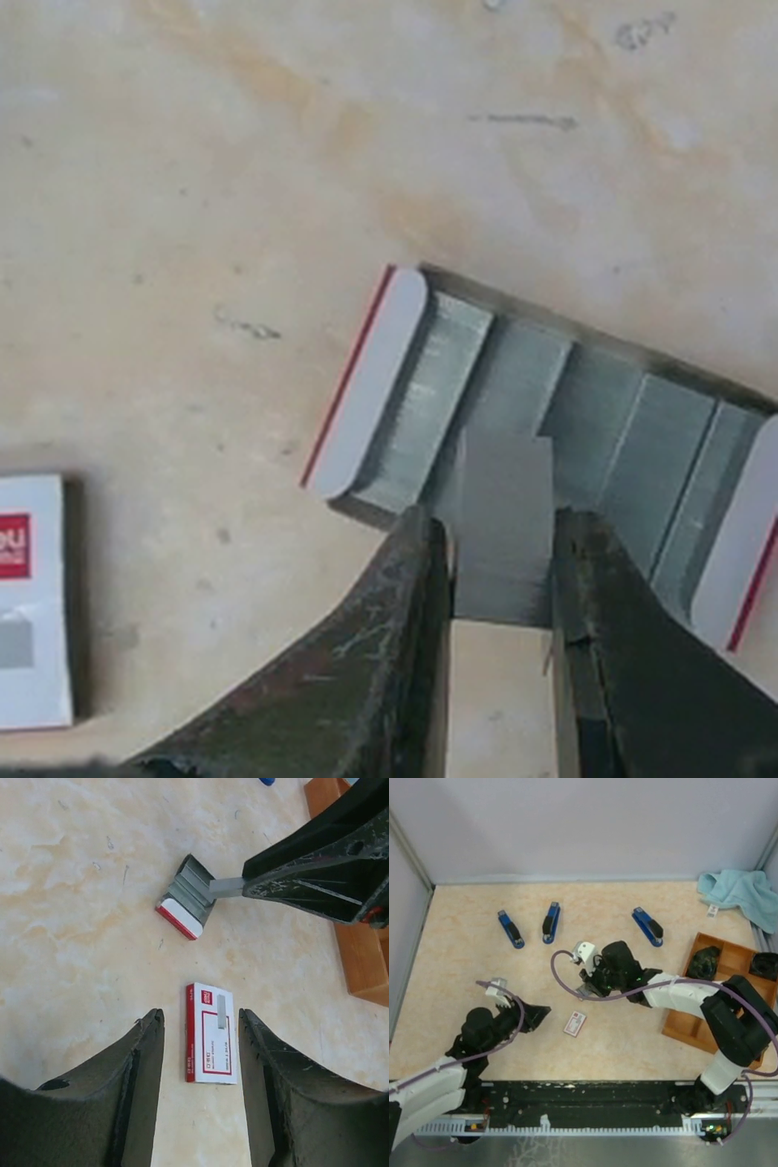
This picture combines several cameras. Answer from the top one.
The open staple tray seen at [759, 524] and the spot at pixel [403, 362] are 62 millimeters apart.
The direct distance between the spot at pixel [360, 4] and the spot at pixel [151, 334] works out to 64 millimeters.
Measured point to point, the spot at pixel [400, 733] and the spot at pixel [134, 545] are 131 millimeters apart.
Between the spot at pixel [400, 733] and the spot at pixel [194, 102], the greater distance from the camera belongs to the spot at pixel [194, 102].
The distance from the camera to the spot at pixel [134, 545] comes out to 209 millimeters.
